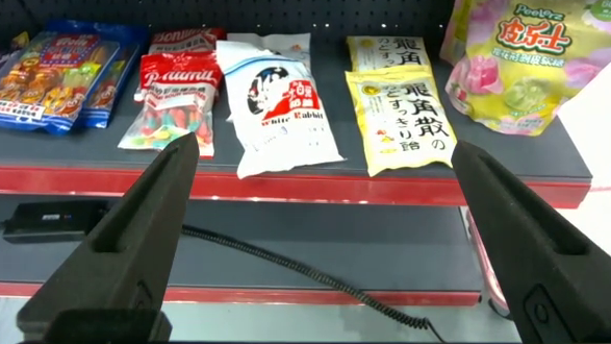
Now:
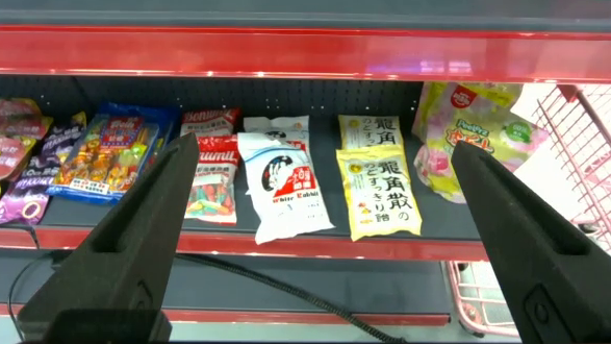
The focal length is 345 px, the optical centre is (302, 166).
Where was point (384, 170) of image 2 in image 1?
[409, 92]
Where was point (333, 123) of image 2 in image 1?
[341, 48]
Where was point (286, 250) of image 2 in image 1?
[279, 192]
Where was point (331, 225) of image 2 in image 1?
[340, 157]
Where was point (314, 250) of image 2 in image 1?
[317, 192]
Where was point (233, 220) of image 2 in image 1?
[210, 153]
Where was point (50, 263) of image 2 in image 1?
[2, 233]
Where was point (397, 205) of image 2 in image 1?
[428, 132]
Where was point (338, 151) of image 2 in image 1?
[348, 73]
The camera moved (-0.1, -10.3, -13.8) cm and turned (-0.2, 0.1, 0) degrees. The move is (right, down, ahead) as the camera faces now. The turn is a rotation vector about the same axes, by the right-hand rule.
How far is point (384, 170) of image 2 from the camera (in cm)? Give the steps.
Same point in image 1: (409, 92)
Lens distortion: small
Without the rotation = (409, 92) rotated by (0.2, -0.1, 0) degrees = (408, 91)
Disparity in y = 91 - 170 = -79 px
Pixels from centre = 91 - 166 = -75 px
Depth = (focal length * move down - pixels from centre * move ahead) / disparity = (345 * (-10.3) - (-75) * (-13.8)) / (-79) = (-3553.5 - 1035) / (-79) = -4588.5 / (-79) = 58.1 cm
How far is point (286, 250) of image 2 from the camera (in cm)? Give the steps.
Same point in image 1: (279, 192)
Lens distortion: small
Without the rotation = (279, 192) rotated by (0.2, -0.1, 0) degrees = (278, 191)
Disparity in y = 191 - 250 = -59 px
Pixels from centre = 191 - 166 = 25 px
Depth = (focal length * move down - pixels from centre * move ahead) / disparity = (345 * (-10.3) - 25 * (-13.8)) / (-59) = (-3553.5 - (-345)) / (-59) = -3208.5 / (-59) = 54.4 cm
